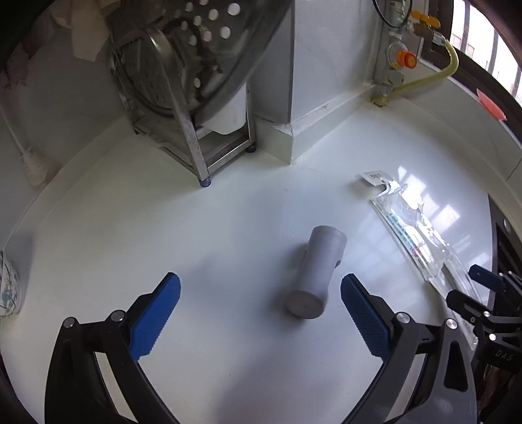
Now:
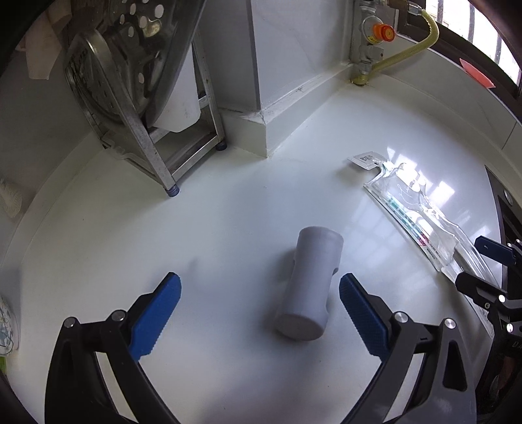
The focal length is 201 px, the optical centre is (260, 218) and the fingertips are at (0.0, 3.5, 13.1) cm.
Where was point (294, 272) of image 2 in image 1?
[305, 259]
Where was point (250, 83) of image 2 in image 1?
[283, 97]
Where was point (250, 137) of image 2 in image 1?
[277, 144]
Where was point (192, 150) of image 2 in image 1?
[226, 149]
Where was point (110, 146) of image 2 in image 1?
[145, 133]
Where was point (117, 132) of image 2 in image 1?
[155, 122]
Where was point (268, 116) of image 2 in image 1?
[296, 129]
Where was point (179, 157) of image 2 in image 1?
[215, 153]
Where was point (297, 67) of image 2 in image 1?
[326, 87]
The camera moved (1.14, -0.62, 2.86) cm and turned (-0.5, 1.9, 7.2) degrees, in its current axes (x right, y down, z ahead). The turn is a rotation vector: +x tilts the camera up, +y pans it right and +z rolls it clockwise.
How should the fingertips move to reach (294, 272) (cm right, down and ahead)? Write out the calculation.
Match in image 1: (305, 259)
Lens distortion: small
Corrected for the turn = (305, 259) rotated by (0.5, -1.9, -7.2) degrees = (303, 251)
Disparity in y = 251 - 272 = -21 px
Pixels from centre = 251 - 218 = 33 px
Depth = (focal length * move down - pixels from centre * move ahead) / disparity = (201 * (-0.62) - 33 * 2.86) / (-21) = (-124.62 - 94.38) / (-21) = -219 / (-21) = 10.4 cm
Right of the camera = (x - centre x) * depth / focal length = (294 - 260) * 10.4 / 201 = 1.8 cm
Down from the camera = (y - centre y) * depth / focal length = (272 - 218) * 10.4 / 201 = 2.8 cm
Offset = (right, down, depth) - fingertips = (1.8, 2.8, 10.4) - (0.0, 3.5, 13.1) = (1.8, -0.7, -2.7) cm
Between the fingers? maybe
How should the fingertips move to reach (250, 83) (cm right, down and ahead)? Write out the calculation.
Match in image 1: (283, 97)
Lens distortion: too large to triangulate
Estimated depth: about 13.8 cm
Right of the camera: about -0.9 cm
Down from the camera: about -11.2 cm
Offset = (right, down, depth) - fingertips = (-0.9, -11.2, 13.8) - (0.0, 3.5, 13.1) = (-0.9, -14.7, 0.7) cm
Between the fingers? no
